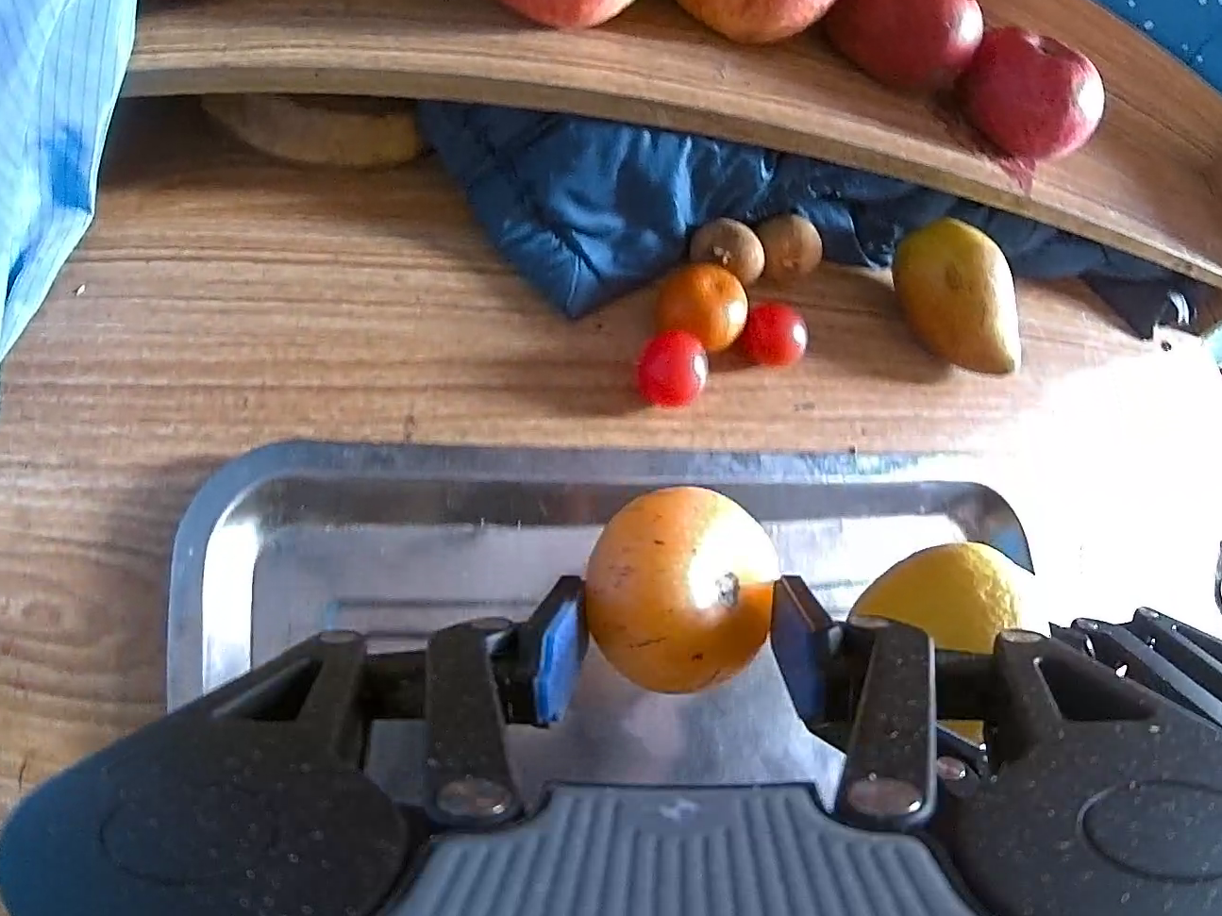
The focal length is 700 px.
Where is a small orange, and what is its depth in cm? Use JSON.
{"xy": [701, 300], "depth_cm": 23.7}
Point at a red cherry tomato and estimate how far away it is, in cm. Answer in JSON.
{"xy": [675, 364], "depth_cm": 22.6}
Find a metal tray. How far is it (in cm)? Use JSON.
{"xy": [392, 543], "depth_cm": 18.8}
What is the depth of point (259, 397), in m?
0.193
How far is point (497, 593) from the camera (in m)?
0.193
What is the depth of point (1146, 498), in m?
0.314
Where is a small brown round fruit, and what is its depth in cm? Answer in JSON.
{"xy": [728, 245], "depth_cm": 25.3}
